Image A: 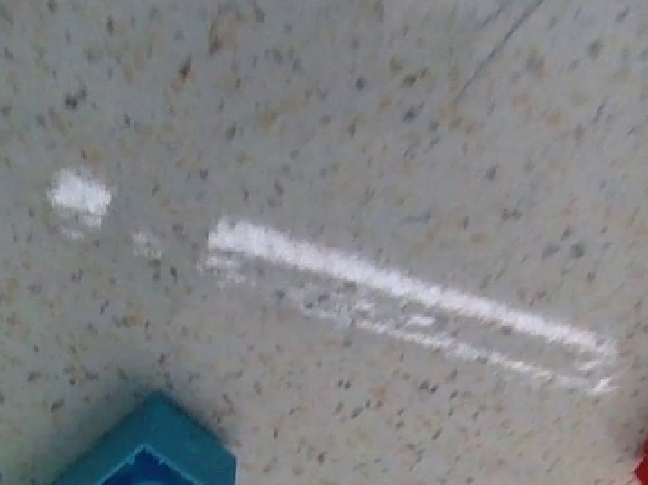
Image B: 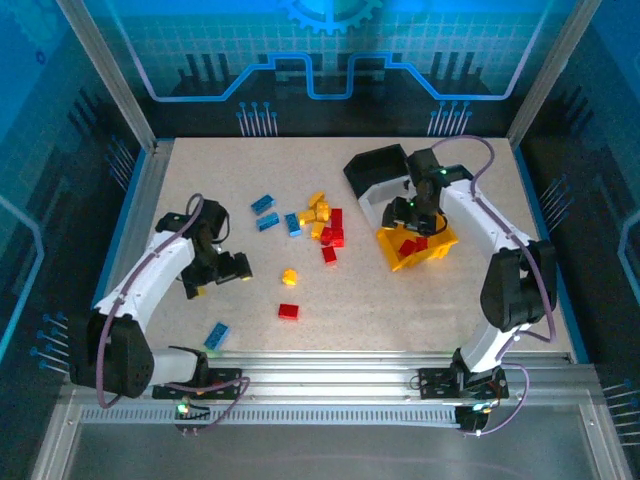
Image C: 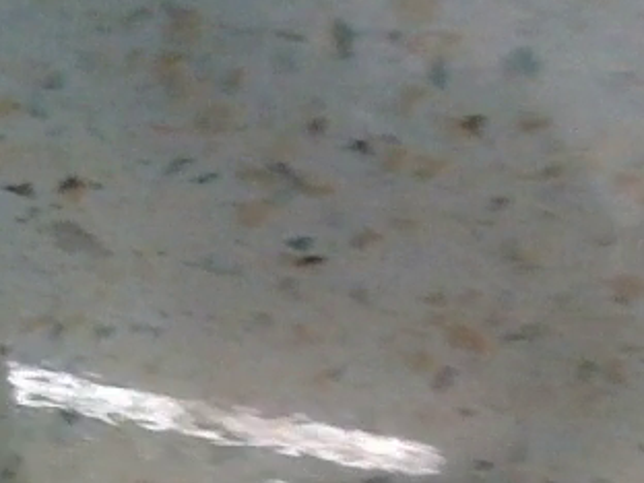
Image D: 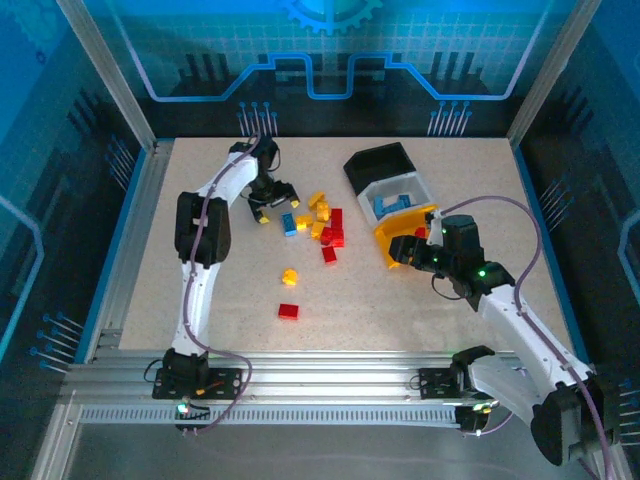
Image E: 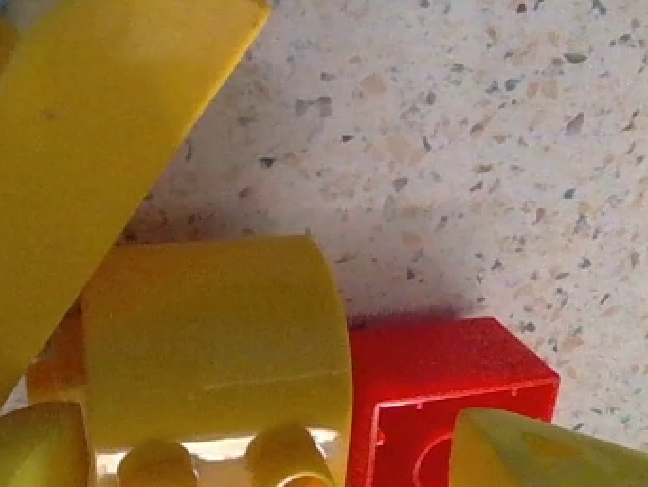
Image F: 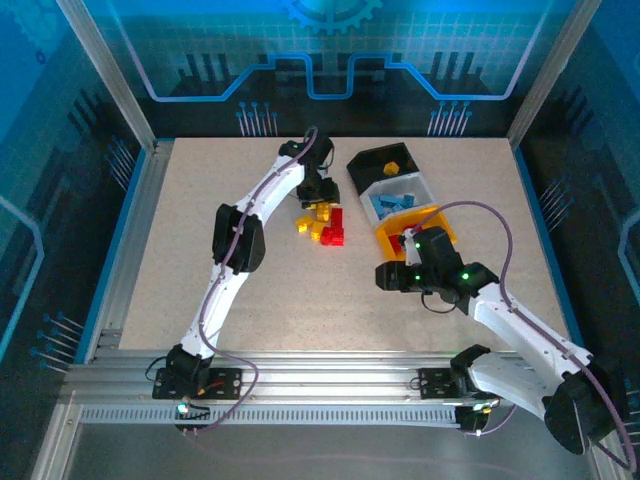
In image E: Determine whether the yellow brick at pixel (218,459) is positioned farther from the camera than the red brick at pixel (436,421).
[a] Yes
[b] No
[b]
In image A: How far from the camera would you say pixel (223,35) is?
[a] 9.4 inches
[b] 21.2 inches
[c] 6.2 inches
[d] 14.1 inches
[c]
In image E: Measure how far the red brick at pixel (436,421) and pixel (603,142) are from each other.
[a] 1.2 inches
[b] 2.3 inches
[b]
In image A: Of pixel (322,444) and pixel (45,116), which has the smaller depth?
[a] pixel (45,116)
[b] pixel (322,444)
[a]
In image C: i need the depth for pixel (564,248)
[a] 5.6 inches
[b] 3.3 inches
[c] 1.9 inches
[b]
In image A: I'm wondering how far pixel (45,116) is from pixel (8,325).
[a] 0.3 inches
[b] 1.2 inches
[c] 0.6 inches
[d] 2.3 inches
[d]
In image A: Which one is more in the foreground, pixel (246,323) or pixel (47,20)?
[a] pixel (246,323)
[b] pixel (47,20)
[b]
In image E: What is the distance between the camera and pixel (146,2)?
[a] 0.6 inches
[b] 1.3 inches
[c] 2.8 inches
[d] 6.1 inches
[c]
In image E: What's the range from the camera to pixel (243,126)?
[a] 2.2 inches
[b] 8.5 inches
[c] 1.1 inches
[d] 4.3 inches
[d]
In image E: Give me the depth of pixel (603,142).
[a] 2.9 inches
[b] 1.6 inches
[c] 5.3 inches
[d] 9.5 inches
[c]
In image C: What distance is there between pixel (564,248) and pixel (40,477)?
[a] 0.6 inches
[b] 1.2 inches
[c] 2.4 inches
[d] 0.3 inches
[c]
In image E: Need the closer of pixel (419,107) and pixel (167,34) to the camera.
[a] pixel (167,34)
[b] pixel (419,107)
[a]
